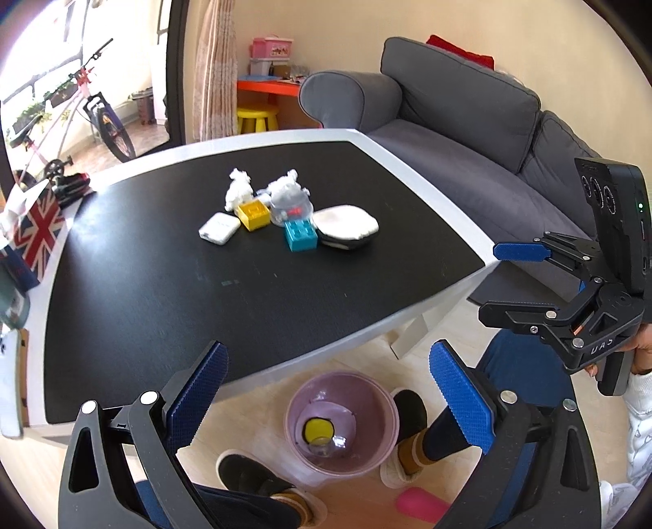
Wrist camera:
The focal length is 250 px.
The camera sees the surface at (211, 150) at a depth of 17.6 in.
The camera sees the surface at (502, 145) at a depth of 32.9 in.
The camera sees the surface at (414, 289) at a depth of 11.4 in.
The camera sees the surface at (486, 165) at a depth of 31.8 in.
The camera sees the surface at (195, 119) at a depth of 42.7 in.
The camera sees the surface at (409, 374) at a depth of 26.9 in.
